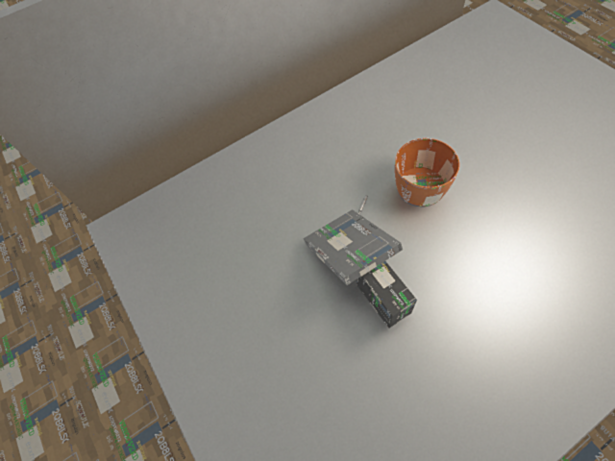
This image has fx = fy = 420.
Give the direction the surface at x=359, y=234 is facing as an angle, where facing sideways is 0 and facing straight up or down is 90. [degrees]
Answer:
61°
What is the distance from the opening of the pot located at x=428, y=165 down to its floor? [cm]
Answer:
7.6 cm
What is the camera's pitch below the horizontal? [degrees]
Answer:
60°
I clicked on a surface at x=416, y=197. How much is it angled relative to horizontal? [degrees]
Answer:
81°
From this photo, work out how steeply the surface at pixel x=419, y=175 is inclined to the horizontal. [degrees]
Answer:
0°
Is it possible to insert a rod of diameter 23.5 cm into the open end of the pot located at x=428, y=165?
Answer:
no
